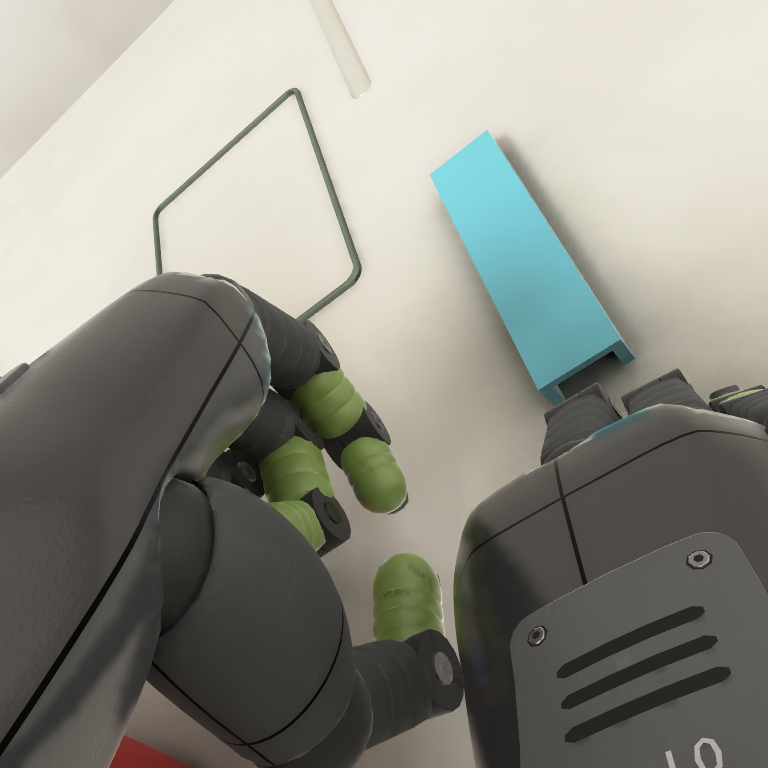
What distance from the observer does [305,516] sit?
159 millimetres

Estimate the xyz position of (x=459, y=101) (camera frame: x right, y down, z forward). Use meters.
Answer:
(0.036, -0.134, 0.341)

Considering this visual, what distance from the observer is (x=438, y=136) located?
33.9 centimetres

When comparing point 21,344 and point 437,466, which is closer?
point 437,466

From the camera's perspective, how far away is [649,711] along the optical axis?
78mm

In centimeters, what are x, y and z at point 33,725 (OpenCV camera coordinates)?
(-3.3, 3.2, 6.8)

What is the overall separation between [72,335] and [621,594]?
92mm

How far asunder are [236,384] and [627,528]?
0.217ft

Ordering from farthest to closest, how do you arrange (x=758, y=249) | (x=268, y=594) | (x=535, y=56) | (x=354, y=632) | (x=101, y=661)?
(x=535, y=56) → (x=354, y=632) → (x=758, y=249) → (x=268, y=594) → (x=101, y=661)

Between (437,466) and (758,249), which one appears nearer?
(758,249)

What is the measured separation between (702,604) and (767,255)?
169mm

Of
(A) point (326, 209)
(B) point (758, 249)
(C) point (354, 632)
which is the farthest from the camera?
(A) point (326, 209)

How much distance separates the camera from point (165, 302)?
0.403ft

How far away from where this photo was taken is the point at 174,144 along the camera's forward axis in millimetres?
510

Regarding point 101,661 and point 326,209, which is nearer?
point 101,661

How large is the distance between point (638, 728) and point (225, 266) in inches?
14.17

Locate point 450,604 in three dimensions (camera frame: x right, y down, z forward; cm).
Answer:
(2.2, 7.2, 23.4)

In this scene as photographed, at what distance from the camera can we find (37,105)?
0.838 m

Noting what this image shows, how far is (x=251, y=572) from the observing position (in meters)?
0.097

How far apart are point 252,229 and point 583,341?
0.761ft

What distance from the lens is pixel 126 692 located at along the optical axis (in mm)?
82

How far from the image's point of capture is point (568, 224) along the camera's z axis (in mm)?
271

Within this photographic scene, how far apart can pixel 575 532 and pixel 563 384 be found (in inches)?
5.36
